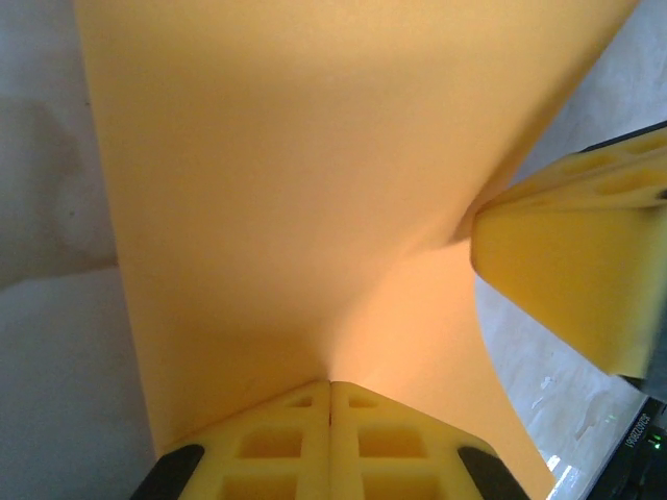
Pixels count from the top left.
Q1. Would you say pixel (412, 178) lies more than 17 cm from where the camera is? Yes or no?
A1. No

Q2. Would you say pixel (132, 421) lies more than 10 cm from where the camera is? Yes or no?
A2. No

Q3. Would you say pixel (502, 211) lies more than 4 cm from where the camera is? Yes or no?
A3. Yes

Q4. Would you say pixel (337, 171) lies more than 4 cm from where the camera is? Yes or no?
A4. Yes

Q5. Would you say pixel (585, 373) lies more than 10 cm from where the camera is? Yes or no?
A5. Yes

Q6. Would you say pixel (270, 350) lies more than 10 cm from where the camera is? Yes or no?
A6. No

